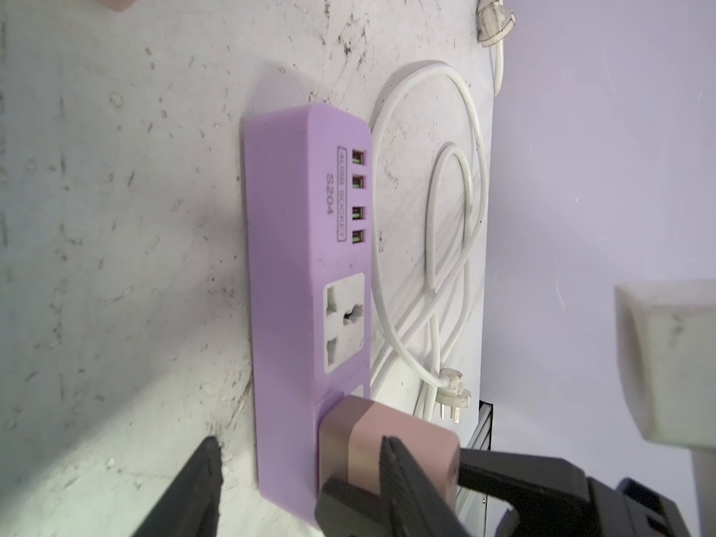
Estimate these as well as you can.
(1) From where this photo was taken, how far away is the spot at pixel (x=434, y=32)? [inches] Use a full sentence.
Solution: The camera sees the spot at pixel (x=434, y=32) at a depth of 11.0 in.
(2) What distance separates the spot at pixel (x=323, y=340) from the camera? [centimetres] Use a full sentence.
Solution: In camera coordinates, the spot at pixel (x=323, y=340) has a depth of 13.2 cm.
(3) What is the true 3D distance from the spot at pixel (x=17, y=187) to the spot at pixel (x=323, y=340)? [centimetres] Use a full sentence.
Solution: Going straight from the spot at pixel (x=17, y=187) to the spot at pixel (x=323, y=340) covers 10.3 cm.
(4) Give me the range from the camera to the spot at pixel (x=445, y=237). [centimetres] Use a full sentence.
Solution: The spot at pixel (x=445, y=237) lies at roughly 34.0 cm from the camera.
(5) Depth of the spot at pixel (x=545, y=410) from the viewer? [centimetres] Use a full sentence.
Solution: From where the picture was taken, the spot at pixel (x=545, y=410) is about 55.9 cm away.
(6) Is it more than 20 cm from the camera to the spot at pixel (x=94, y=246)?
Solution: no
